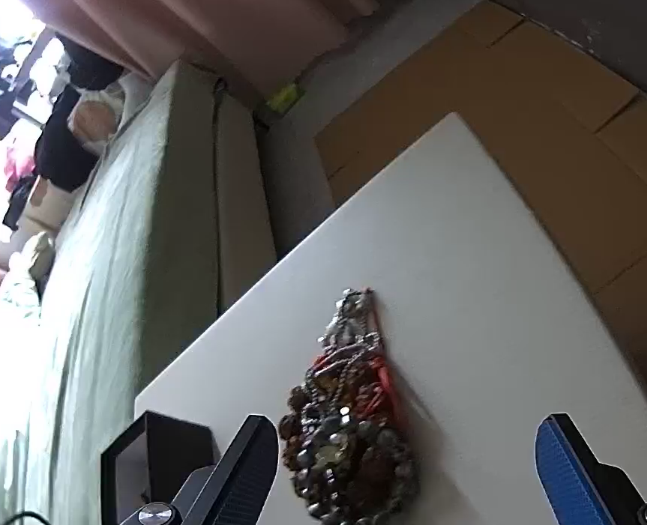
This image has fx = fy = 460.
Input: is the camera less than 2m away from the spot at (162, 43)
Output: yes
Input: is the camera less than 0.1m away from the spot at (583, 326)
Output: no
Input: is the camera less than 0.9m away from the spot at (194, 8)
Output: no
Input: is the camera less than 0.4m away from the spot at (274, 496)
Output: yes
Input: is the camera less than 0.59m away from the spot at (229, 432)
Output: yes
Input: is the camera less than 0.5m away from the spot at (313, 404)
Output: yes
